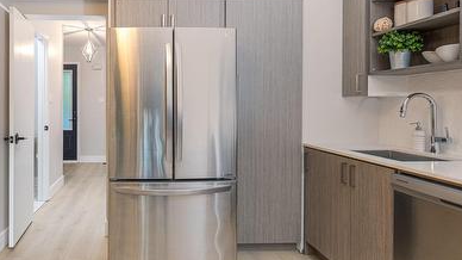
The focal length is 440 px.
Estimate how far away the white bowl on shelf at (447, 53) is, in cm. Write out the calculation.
Endpoints: (435, 50), (459, 50)
Actual size ~ 13.7 cm
Size in the image = 459 - 435 = 24 px
Depth = focal length * actual size / size in the image = 440 * 13.7 / 24 = 251.2 cm
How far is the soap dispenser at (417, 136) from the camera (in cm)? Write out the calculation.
Endpoints: (416, 121), (421, 151)
Actual size ~ 20.4 cm
Size in the image = sqrt((421 - 416)**2 + (151 - 121)**2) = 30 px
Depth = focal length * actual size / size in the image = 440 * 20.4 / 30 = 299.2 cm
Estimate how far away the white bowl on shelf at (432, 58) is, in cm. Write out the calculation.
Endpoints: (421, 52), (441, 61)
Actual size ~ 12.8 cm
Size in the image = sqrt((441 - 421)**2 + (61 - 52)**2) = 22 px
Depth = focal length * actual size / size in the image = 440 * 12.8 / 22 = 256.0 cm
